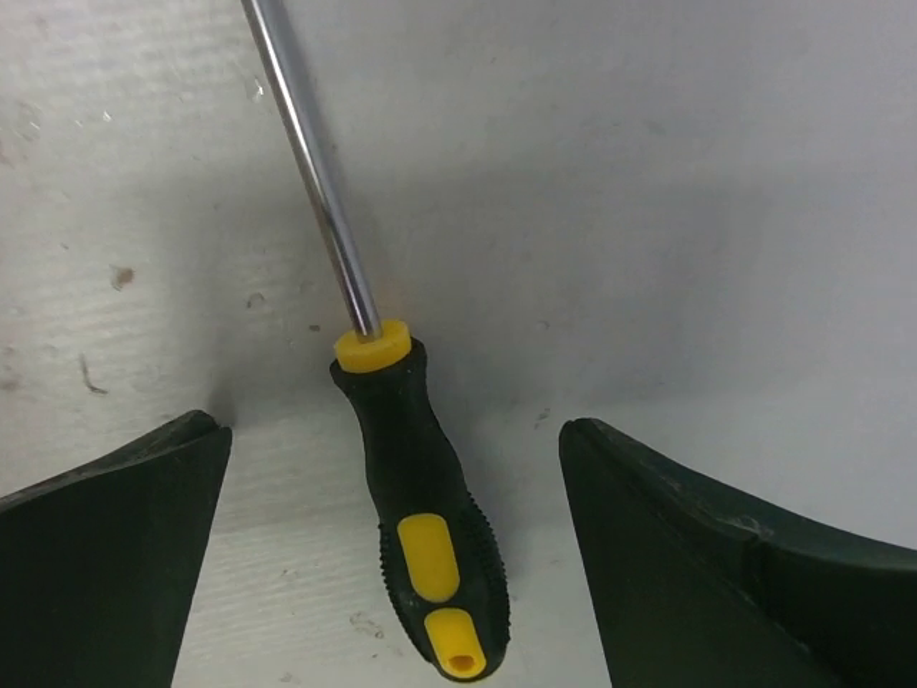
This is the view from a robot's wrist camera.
Operator: Is the screwdriver left or right of the gripper, and by how much?
Robot: 1.3 centimetres to the right to line up with the screwdriver.
Operator: Looking at this photo, what's the depth of the screwdriver?
Robot: I'd estimate 14.8 centimetres.
Operator: 2 centimetres forward along the gripper axis — would that still leave it short of the thin metal shaft? (yes/no)
Robot: Yes
